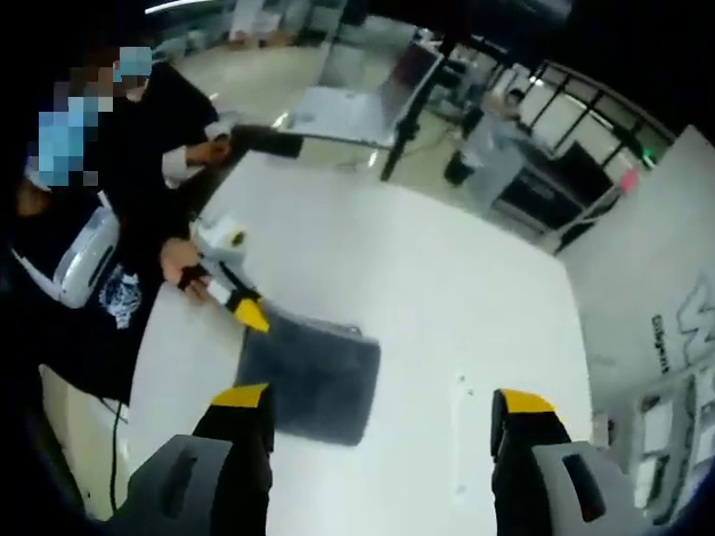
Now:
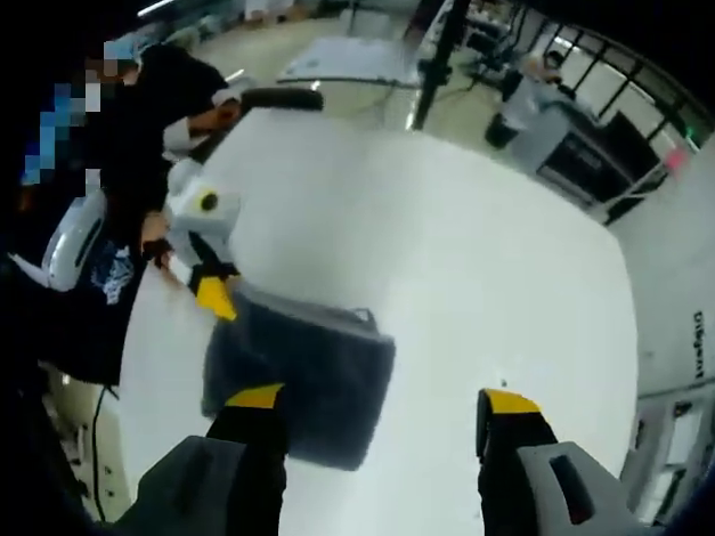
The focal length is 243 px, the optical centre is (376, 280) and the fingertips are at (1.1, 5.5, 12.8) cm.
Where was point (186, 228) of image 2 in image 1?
[218, 258]
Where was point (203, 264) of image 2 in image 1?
[237, 288]
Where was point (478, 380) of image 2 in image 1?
[449, 378]
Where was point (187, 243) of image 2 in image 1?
[220, 270]
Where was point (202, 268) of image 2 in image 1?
[239, 292]
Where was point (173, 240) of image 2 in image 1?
[208, 266]
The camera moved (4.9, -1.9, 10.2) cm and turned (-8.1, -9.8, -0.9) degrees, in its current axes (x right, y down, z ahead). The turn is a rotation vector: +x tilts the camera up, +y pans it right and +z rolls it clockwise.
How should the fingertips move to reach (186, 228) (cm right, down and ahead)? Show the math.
Same point in image 1: (218, 258)
Lens distortion: too large to triangulate
Estimated depth ≈ 20.8 cm
Right of the camera ≈ -21.7 cm
Down from the camera ≈ -5.9 cm
Offset = (right, down, depth) - fingertips = (-21.7, -5.9, 20.8) - (1.1, 5.5, 12.8) = (-22.8, -11.4, 8.0) cm
Between the fingers? no
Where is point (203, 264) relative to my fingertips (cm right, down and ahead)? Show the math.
Same point in image 1: (237, 288)
Lens distortion: too large to triangulate
Estimated depth ≈ 20.2 cm
Right of the camera ≈ -17.8 cm
Down from the camera ≈ -1.7 cm
Offset = (right, down, depth) - fingertips = (-17.8, -1.7, 20.2) - (1.1, 5.5, 12.8) = (-18.9, -7.2, 7.4) cm
Between the fingers? no
